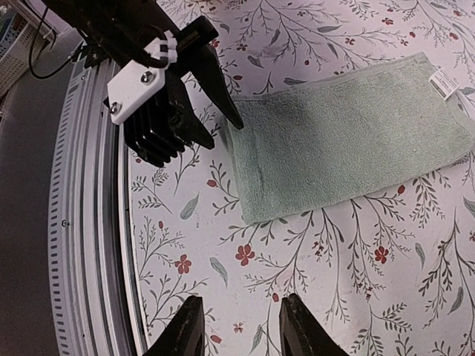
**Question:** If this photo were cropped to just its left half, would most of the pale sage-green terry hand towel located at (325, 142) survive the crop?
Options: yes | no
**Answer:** no

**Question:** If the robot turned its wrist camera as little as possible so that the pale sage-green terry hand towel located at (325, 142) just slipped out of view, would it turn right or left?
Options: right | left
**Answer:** left

